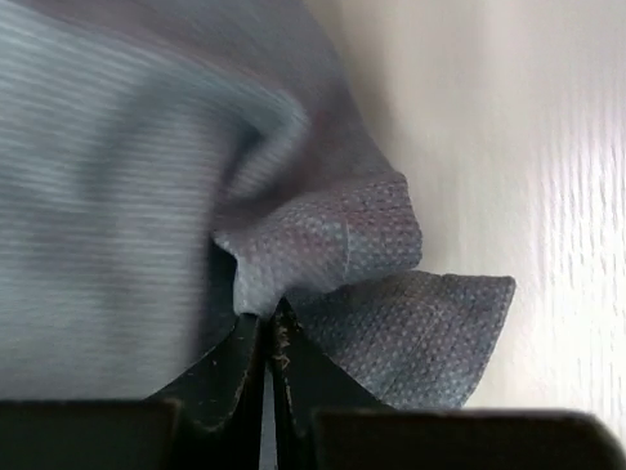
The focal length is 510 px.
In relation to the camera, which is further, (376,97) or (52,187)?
(376,97)

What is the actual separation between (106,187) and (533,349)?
0.557ft

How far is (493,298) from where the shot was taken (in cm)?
15.8

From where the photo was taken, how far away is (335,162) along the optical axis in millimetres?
165

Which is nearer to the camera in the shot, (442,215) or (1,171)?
(1,171)

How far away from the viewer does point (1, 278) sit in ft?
0.480

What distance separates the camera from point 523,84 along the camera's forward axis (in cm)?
19.2

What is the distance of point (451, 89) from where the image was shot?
19.9cm

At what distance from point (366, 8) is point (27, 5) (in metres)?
0.126

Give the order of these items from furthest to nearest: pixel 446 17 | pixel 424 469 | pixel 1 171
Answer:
pixel 446 17 → pixel 1 171 → pixel 424 469

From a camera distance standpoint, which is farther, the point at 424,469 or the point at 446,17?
the point at 446,17

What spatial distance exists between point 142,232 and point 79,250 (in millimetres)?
20

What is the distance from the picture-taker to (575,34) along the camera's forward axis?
18.4 cm

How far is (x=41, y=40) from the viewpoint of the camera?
0.133 meters

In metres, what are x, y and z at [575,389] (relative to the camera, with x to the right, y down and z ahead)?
(0.102, 0.060, 0.201)

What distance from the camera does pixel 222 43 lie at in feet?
0.487

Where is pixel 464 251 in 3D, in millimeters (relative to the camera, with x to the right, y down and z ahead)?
(60, 7, 206)

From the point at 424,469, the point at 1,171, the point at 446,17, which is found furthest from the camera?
the point at 446,17

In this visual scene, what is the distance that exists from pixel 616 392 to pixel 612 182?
8.0cm

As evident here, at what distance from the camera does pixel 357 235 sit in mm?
135

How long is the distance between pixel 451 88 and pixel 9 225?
0.535 ft

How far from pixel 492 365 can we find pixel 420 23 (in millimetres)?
139

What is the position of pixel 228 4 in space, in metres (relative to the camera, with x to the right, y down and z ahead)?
(-0.026, -0.070, 0.151)
